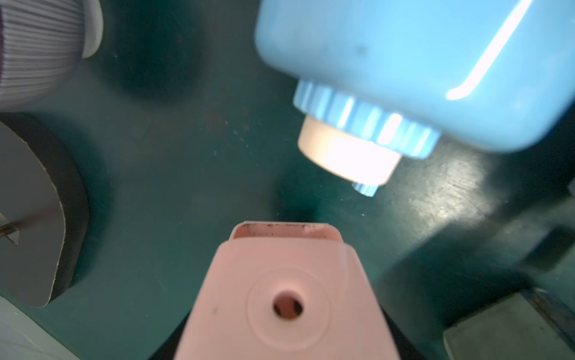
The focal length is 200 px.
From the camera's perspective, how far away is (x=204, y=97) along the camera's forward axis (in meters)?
0.123

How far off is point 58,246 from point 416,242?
284 millimetres

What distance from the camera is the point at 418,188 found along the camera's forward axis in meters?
0.106

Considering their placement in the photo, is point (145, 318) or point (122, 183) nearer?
point (122, 183)

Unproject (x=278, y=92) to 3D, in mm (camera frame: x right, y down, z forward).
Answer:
(-3, -42, 111)

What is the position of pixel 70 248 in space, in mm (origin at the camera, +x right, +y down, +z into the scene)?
(-196, 64, 184)

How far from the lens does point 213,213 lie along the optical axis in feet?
0.480

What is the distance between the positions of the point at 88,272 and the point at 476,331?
329mm

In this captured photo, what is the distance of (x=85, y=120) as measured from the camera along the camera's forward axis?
0.501 feet

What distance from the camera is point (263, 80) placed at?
0.111 m

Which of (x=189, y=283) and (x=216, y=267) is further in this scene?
(x=189, y=283)

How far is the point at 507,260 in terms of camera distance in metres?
0.105

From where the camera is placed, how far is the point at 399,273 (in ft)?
0.402

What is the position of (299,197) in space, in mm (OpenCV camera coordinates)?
(10, 14, 125)

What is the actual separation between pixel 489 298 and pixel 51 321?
479 mm

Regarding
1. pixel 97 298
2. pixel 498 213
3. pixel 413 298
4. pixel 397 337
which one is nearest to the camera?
pixel 397 337

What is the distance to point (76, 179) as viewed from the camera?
0.542 feet

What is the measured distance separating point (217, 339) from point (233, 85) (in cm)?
10.9

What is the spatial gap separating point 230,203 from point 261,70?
0.268 feet

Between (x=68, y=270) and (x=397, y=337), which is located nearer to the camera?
(x=397, y=337)

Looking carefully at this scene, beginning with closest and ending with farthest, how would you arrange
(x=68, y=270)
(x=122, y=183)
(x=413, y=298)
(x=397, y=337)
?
(x=397, y=337)
(x=413, y=298)
(x=122, y=183)
(x=68, y=270)

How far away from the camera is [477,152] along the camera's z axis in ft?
0.312

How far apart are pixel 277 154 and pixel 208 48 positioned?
0.222ft
